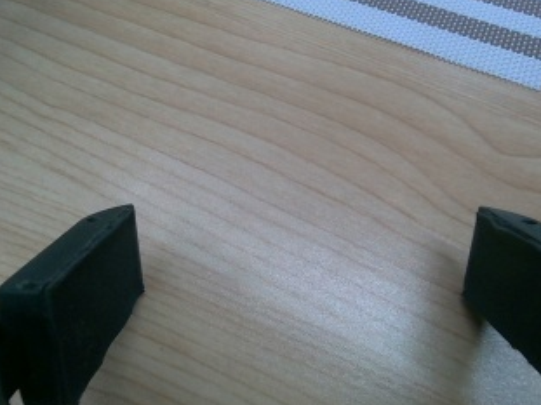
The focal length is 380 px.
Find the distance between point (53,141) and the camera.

123 mm

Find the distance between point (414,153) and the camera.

120 mm

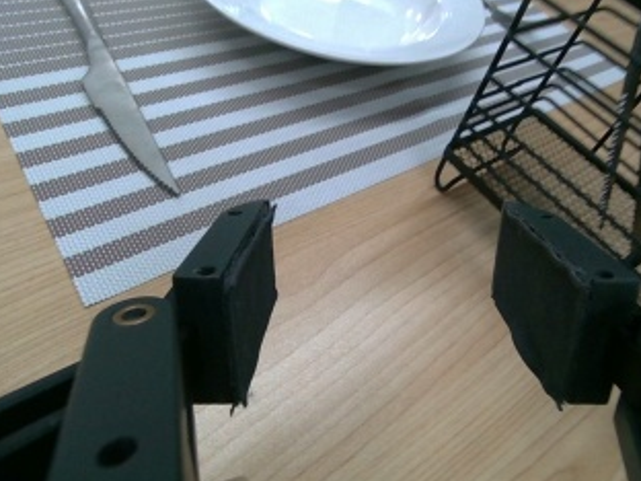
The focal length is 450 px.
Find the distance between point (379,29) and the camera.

329 mm

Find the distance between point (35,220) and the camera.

203 mm

